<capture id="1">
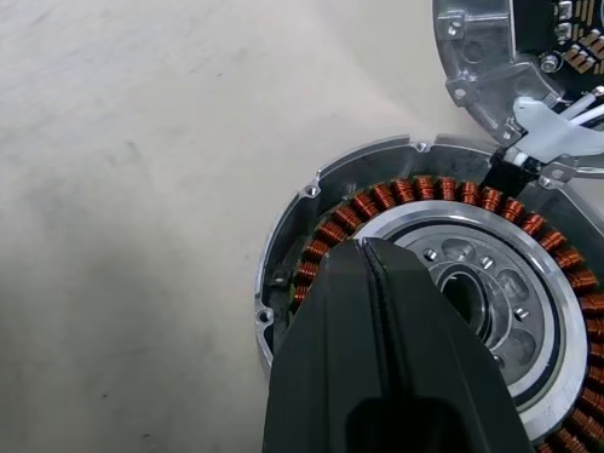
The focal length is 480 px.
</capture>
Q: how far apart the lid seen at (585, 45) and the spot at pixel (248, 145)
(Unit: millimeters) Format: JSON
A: {"result_mm": 98}
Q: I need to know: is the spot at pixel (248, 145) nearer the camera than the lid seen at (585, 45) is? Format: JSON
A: {"result": false}
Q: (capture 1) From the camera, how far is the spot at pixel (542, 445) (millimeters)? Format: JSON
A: {"result_mm": 102}
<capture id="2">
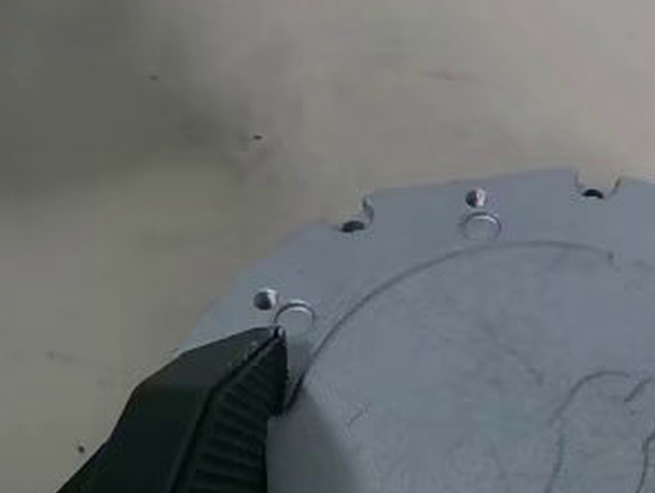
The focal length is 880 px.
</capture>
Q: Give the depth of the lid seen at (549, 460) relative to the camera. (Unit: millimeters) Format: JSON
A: {"result_mm": 85}
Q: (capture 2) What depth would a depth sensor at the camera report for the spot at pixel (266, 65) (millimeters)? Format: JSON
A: {"result_mm": 168}
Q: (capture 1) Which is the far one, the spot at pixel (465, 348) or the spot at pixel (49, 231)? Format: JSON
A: {"result": "spot at pixel (49, 231)"}
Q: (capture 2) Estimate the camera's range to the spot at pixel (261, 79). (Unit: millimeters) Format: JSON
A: {"result_mm": 166}
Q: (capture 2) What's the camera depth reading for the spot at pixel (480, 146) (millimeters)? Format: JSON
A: {"result_mm": 156}
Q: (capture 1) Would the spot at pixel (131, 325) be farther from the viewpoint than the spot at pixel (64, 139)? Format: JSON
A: {"result": false}
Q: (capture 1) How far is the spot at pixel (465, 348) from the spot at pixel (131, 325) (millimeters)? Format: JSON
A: {"result_mm": 90}
